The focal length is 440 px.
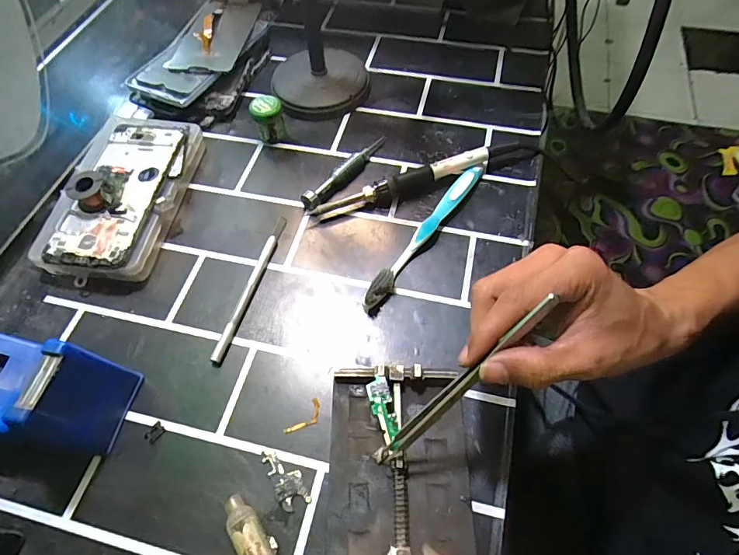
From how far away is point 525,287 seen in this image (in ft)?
0.762

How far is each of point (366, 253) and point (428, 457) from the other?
17.1cm

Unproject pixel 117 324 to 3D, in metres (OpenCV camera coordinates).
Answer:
(-0.202, 0.038, 0.350)

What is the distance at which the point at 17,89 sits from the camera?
0.362 m

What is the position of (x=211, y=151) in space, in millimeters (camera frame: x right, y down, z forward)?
(-164, -131, 454)

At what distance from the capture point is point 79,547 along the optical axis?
270 mm

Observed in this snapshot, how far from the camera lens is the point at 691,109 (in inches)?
63.10

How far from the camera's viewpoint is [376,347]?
0.329 metres

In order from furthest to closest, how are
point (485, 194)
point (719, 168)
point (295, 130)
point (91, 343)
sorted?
point (719, 168)
point (295, 130)
point (485, 194)
point (91, 343)

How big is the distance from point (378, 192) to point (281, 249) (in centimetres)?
10.0

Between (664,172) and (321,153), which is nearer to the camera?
(321,153)

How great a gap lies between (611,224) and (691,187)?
1.204 ft

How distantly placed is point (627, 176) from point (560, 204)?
0.343 meters

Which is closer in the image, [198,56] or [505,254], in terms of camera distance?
[505,254]

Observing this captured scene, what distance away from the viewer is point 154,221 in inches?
14.65

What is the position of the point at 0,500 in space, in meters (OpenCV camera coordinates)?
(-0.242, 0.146, 0.286)

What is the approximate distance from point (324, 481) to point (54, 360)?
179 mm

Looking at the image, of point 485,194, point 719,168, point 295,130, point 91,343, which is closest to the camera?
point 91,343

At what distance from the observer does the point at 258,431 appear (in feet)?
0.992

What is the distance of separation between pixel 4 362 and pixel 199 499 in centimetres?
15.4

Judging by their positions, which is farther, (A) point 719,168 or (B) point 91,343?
(A) point 719,168

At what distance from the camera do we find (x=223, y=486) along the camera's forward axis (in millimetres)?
284

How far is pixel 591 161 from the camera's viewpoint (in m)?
1.504
